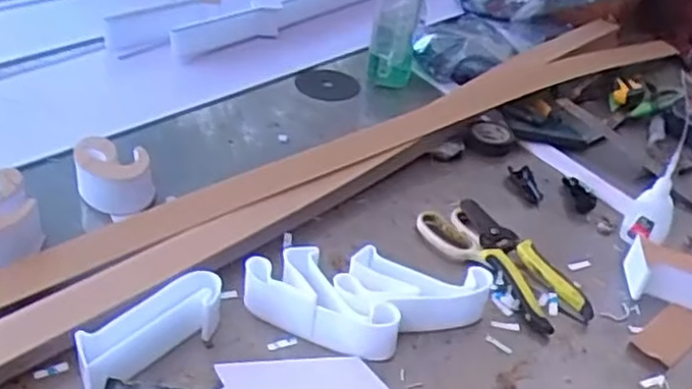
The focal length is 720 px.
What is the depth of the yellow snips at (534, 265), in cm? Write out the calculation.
Edges: (460, 200), (585, 323)
Actual size: about 17.1 cm
Size in the image = sqrt((585 - 460)^2 + (323 - 200)^2) = 175 px
Depth = focal length * actual size / size in the image = 720 * 17.1 / 175 = 70.4 cm
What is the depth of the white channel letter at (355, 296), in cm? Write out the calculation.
Edges: (244, 271), (480, 318)
Actual size: about 20.8 cm
Size in the image = sqrt((480 - 244)^2 + (318 - 271)^2) = 241 px
Depth = focal length * actual size / size in the image = 720 * 20.8 / 241 = 62.1 cm
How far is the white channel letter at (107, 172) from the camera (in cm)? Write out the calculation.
Edges: (76, 176), (152, 176)
Actual size: about 7.5 cm
Size in the image = 152 - 76 = 76 px
Depth = focal length * actual size / size in the image = 720 * 7.5 / 76 = 71.1 cm
